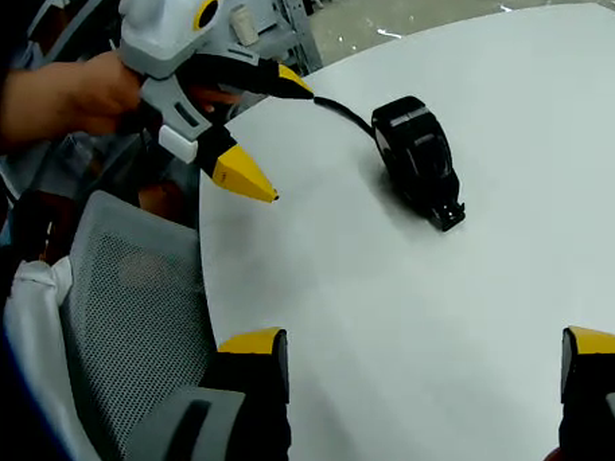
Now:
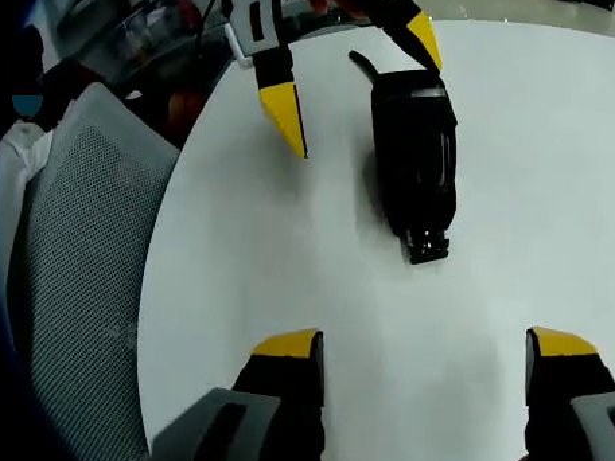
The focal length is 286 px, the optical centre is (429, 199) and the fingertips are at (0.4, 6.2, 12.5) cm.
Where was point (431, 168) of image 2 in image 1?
[437, 160]
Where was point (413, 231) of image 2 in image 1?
[437, 208]
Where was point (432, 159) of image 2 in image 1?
[435, 155]
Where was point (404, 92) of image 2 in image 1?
[402, 115]
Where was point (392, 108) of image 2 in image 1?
[399, 128]
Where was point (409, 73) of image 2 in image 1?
[400, 101]
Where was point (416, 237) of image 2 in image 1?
[440, 211]
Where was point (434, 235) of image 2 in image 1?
[451, 206]
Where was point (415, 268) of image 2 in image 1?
[446, 233]
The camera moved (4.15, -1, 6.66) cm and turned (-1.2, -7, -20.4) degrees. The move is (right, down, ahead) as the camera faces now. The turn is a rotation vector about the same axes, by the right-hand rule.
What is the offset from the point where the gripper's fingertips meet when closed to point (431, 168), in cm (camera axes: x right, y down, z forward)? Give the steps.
In image 1: (437, 160)
Lens distortion: small
Corrected for the turn = (437, 160) rotated by (1.2, 7, 20.4) degrees = (486, 165)
Disparity in x = 486 - 431 = 55 px
Pixels from centre = 486 - 429 = 57 px
Depth = (focal length · move right - pixels from centre · move ahead) / disparity = (286 · 4.15 - 57 · 6.66) / 55 = (1186.9 - 379.62) / 55 = 807.28 / 55 = 14.7 cm
Right of the camera = (x - centre x) · depth / focal length = (431 - 429) · 14.7 / 286 = 0.1 cm
Down from the camera = (y - centre y) · depth / focal length = (168 - 199) · 14.7 / 286 = -1.6 cm
From the fingertips = (right, down, depth) - fingertips = (0.1, -1.6, 14.7) - (0.4, 6.2, 12.5) = (-0.3, -7.8, 2.2) cm
Would the fingertips close on that exact spot? no
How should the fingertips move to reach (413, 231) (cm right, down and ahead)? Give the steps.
In image 1: (437, 208)
Lens distortion: small
Corrected for the turn = (437, 208) rotated by (1.2, 7, 20.4) degrees = (469, 211)
Disparity in x = 469 - 413 = 56 px
Pixels from centre = 469 - 429 = 40 px
Depth = (focal length · move right - pixels from centre · move ahead) / disparity = (286 · 4.15 - 40 · 6.66) / 56 = (1186.9 - 266.4) / 56 = 920.5 / 56 = 16.4 cm
Right of the camera = (x - centre x) · depth / focal length = (413 - 429) · 16.4 / 286 = -0.9 cm
Down from the camera = (y - centre y) · depth / focal length = (231 - 199) · 16.4 / 286 = 1.8 cm
From the fingertips = (right, down, depth) - fingertips = (-0.9, 1.8, 16.4) - (0.4, 6.2, 12.5) = (-1.3, -4.4, 3.9) cm
Would the fingertips close on that exact spot? no
